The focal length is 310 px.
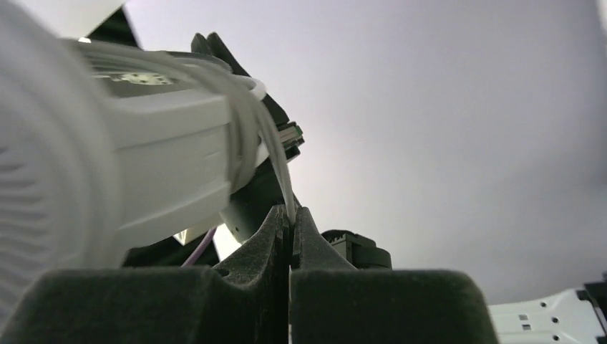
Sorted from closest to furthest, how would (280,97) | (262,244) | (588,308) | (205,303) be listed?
(205,303), (262,244), (588,308), (280,97)

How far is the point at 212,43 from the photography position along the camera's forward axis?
21.0 cm

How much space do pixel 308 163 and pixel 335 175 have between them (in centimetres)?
6.9

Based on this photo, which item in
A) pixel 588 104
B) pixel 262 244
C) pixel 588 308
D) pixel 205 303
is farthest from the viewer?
pixel 588 104

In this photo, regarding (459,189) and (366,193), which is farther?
(366,193)

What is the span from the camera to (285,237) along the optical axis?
0.104 meters

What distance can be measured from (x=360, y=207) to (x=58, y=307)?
2.320 ft

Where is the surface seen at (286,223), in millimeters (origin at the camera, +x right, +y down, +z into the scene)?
(-7, 19, 118)

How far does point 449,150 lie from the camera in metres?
0.620

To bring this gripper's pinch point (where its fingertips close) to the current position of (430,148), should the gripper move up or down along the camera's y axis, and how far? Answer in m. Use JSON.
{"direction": "up", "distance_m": 0.070}

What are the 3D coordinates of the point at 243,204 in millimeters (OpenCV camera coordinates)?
(-42, 21, 212)

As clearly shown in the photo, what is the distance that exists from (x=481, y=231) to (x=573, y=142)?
227 millimetres

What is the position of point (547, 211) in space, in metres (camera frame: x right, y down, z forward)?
(0.461, 0.070, 0.583)

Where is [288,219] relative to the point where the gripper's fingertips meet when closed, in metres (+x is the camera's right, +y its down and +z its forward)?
(-0.001, -0.001, -0.027)

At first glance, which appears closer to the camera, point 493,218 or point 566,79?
point 566,79

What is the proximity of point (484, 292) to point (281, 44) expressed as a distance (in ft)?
2.294

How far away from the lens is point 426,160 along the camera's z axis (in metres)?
0.640

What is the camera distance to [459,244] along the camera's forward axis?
2.153 feet

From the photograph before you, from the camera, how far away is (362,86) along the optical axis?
0.651 m

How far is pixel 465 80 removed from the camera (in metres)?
0.580

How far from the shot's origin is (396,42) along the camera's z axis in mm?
609

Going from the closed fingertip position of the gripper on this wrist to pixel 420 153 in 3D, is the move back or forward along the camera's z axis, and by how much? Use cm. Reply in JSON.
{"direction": "forward", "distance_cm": 49.2}

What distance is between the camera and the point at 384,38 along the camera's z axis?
614 millimetres

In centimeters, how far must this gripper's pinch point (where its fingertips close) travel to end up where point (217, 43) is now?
13.7

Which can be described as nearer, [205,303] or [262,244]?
[205,303]

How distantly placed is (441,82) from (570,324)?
16.90 inches

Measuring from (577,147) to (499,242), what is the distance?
0.726ft
